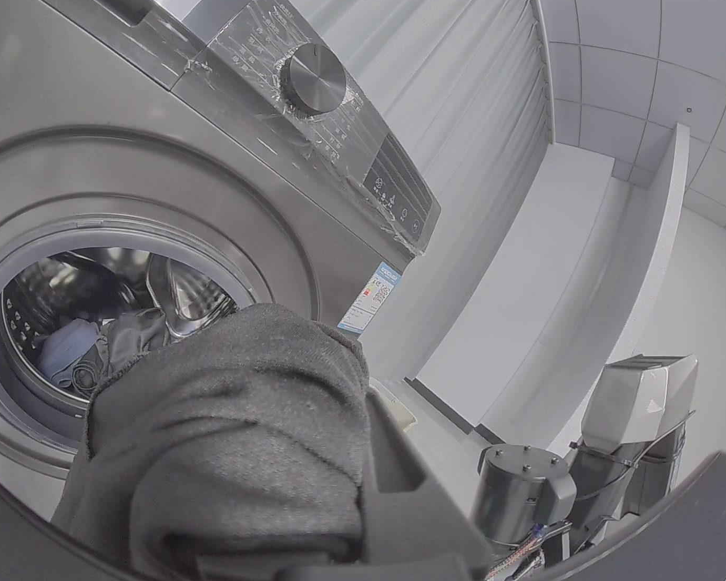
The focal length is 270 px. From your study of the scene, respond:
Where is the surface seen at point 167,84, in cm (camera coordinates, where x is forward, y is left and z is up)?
(12.2, 13.1, 13.5)

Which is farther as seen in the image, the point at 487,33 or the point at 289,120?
the point at 487,33

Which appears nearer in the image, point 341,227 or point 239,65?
point 239,65

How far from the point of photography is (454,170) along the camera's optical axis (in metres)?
1.326

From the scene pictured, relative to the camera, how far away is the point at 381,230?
33.9cm

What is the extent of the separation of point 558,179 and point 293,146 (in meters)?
2.998

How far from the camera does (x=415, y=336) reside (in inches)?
78.65

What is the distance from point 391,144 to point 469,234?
165.8cm

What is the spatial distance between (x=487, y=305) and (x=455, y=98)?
1732mm

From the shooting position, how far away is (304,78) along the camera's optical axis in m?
0.167

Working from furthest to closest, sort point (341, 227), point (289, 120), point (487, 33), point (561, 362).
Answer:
point (561, 362), point (487, 33), point (341, 227), point (289, 120)

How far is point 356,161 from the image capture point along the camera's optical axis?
0.835ft

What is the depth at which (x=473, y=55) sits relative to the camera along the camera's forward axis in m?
1.013

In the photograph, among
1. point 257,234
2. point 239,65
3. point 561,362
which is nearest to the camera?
point 239,65

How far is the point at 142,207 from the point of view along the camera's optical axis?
0.546 feet

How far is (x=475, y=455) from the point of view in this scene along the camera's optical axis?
181.9cm

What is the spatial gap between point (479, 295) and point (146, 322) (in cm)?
241.9

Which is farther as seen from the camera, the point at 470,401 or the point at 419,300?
the point at 470,401

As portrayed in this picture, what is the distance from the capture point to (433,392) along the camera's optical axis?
7.648 feet

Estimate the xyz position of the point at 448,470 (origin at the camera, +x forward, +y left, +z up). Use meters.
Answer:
(1.424, -0.496, -1.037)

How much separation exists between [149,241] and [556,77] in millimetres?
2947

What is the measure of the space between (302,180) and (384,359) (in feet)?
5.741

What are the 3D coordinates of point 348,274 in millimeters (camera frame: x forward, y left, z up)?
(344, 19, 20)
